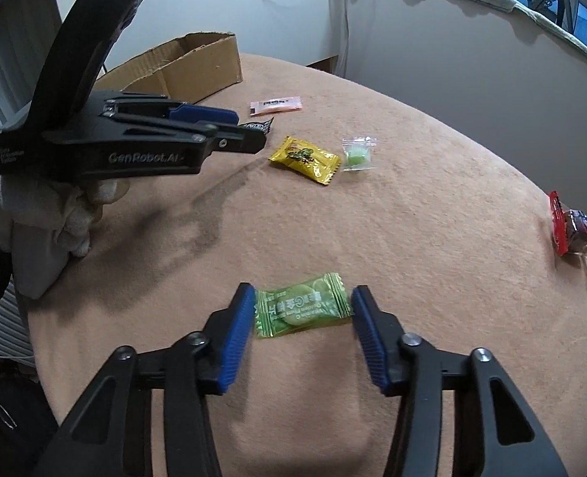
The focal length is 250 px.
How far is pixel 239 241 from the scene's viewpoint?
14.7 centimetres

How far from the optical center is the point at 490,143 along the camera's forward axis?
0.463 meters

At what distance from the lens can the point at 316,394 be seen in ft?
0.330

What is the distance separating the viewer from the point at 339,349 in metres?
0.111

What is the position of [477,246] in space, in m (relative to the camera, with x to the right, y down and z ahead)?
(0.116, 0.007, 0.130)

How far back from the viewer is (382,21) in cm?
44.5

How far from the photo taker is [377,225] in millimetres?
145

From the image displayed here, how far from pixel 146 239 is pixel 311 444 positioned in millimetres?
156

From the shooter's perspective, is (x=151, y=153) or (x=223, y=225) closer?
(x=151, y=153)

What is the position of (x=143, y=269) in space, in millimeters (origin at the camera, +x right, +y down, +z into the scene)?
(-94, 20, 140)

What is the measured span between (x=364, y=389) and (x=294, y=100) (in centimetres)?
23.9

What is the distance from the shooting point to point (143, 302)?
128 millimetres

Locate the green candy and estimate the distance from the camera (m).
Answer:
(302, 310), 0.120 m

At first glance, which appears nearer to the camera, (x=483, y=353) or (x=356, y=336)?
(x=483, y=353)

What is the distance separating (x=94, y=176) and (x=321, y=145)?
0.511ft

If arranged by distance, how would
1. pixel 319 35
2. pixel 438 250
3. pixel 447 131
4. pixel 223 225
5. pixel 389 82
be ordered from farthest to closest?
pixel 389 82
pixel 319 35
pixel 447 131
pixel 223 225
pixel 438 250

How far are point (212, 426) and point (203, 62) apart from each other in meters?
0.310

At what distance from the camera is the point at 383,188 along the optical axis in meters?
0.159
